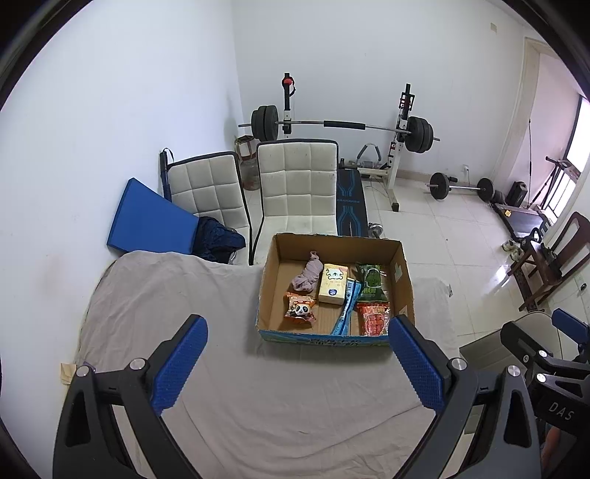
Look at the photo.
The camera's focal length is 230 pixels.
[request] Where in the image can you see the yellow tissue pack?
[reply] <333, 284>
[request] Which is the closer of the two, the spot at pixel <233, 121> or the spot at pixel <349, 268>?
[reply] the spot at pixel <349, 268>
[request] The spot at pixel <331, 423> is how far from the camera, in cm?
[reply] 37.0 centimetres
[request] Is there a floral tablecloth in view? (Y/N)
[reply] N
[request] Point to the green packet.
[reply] <371, 282>
